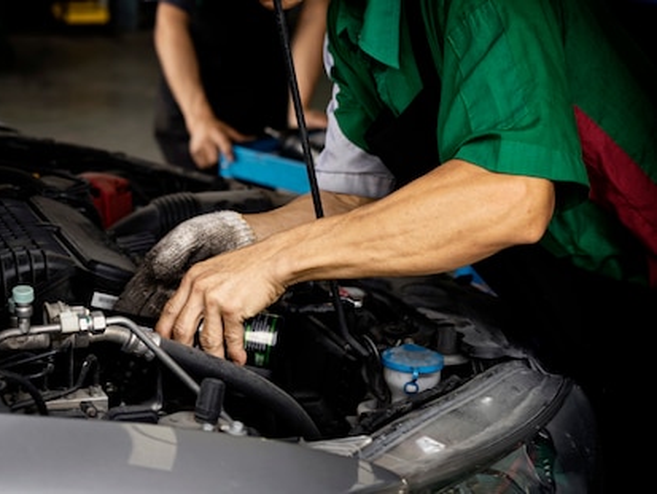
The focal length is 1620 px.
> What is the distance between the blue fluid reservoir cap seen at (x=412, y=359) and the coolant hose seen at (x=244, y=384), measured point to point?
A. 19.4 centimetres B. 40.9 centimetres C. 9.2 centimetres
A
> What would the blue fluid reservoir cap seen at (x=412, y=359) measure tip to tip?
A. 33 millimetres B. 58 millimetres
B
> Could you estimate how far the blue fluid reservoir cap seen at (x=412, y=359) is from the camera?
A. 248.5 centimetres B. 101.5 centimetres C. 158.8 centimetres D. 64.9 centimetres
C
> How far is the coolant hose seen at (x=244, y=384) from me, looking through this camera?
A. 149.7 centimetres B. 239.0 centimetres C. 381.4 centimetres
A
